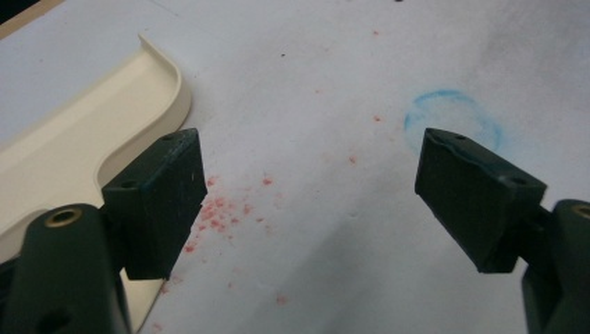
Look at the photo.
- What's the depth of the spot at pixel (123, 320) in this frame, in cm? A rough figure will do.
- 5 cm
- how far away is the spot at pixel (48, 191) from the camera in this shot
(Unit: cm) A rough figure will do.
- 19 cm
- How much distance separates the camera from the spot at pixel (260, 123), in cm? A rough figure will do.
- 18 cm
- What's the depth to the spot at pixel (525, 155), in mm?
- 139 mm
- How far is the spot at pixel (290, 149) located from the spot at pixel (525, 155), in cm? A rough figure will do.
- 11 cm
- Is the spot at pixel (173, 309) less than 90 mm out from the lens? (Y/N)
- N
